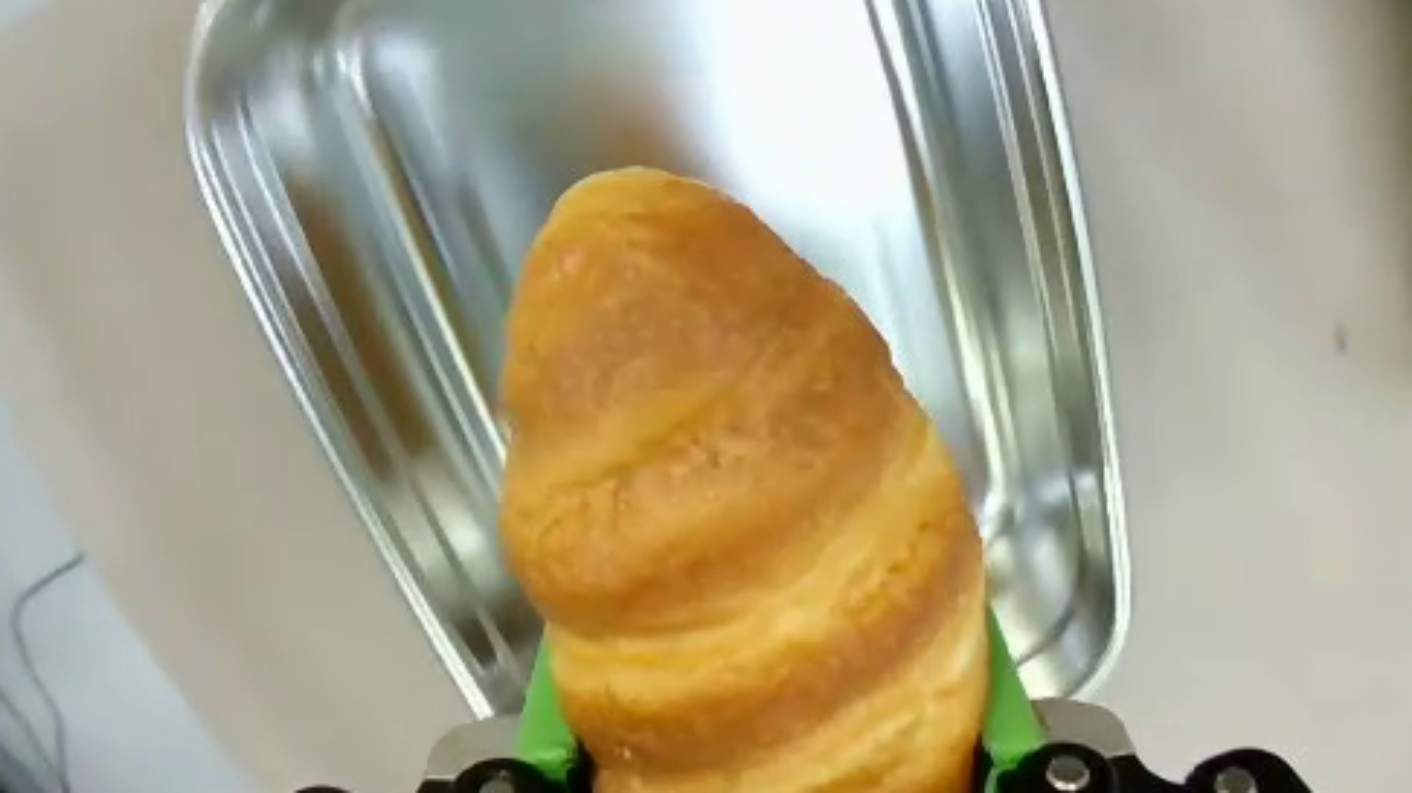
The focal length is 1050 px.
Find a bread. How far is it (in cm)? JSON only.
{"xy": [736, 527], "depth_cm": 9.8}
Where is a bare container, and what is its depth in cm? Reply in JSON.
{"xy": [387, 91], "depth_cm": 19.4}
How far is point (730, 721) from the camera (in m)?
0.102
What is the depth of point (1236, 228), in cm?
22.0
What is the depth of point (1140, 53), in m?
0.202
